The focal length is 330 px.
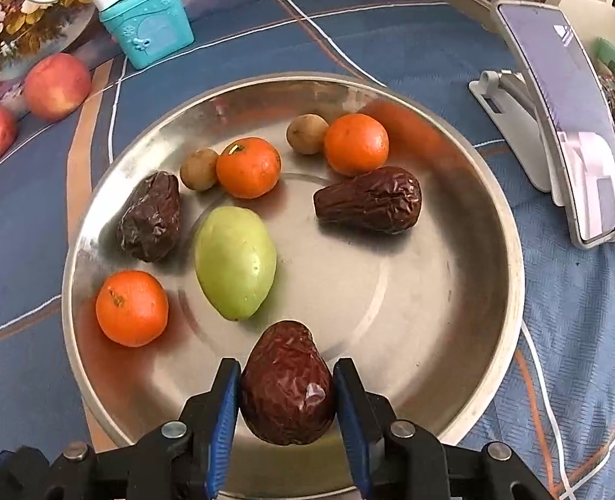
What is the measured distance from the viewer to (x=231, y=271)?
0.136m

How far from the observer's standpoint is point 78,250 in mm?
153

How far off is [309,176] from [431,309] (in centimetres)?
10.1

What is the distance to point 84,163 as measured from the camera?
214 millimetres

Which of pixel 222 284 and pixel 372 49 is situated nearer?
pixel 222 284

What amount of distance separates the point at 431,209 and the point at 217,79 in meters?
0.193

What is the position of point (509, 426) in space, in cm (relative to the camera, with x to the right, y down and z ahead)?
(10.2, 8.2, 12.2)

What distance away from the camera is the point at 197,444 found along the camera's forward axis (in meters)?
0.067

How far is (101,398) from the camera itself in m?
0.119

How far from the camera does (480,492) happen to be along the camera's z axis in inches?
2.20

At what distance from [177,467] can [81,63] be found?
0.377 meters

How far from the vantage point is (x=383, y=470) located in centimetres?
6.4

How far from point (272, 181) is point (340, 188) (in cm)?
3.8

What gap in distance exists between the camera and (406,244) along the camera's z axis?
0.554 feet

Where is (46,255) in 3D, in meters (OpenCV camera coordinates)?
(-0.193, -0.001, 0.189)

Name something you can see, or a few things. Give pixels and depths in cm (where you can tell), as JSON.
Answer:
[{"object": "green fruit", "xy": [236, 262], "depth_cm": 13.7}, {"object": "round steel plate", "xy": [473, 300], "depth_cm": 14.2}, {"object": "teal box", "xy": [148, 30], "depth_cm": 24.3}, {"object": "white stand", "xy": [565, 124]}]

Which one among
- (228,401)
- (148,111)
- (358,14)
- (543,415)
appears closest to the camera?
(228,401)

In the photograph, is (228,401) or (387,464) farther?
(228,401)
